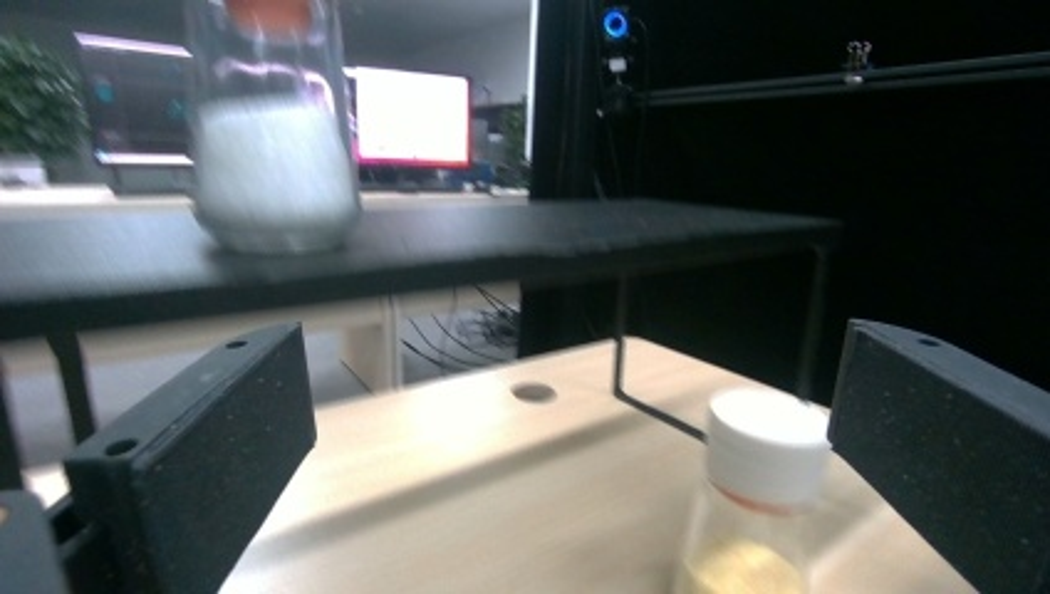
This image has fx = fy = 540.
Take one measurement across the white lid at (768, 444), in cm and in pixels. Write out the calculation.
True span ~ 5.4 cm
Endpoints: (768, 389), (768, 503)
Span in pixels = 503 - 389 = 114 px
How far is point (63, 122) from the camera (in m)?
3.09
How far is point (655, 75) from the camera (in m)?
1.56
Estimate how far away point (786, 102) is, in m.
1.25
